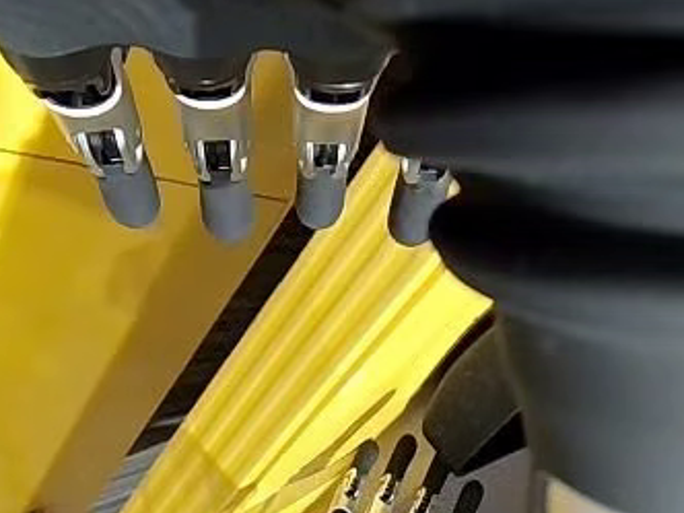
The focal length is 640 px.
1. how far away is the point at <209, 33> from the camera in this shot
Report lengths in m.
0.091
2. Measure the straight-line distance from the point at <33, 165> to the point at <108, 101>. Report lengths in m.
0.439
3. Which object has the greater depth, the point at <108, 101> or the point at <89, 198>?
point at <89, 198>
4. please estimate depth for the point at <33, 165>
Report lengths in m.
0.509
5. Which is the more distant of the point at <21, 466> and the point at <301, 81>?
point at <21, 466>
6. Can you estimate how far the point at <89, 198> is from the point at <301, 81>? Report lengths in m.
0.483
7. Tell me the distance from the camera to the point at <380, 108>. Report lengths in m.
0.074
